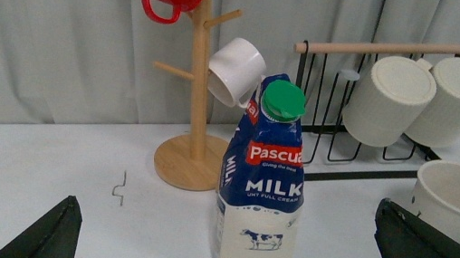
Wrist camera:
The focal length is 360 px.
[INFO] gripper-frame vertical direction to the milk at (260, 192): down
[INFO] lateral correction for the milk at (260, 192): right: 5.0cm
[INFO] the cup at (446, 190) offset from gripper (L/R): right: 29.2cm
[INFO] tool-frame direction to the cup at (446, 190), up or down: down
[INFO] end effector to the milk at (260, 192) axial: 15.0cm
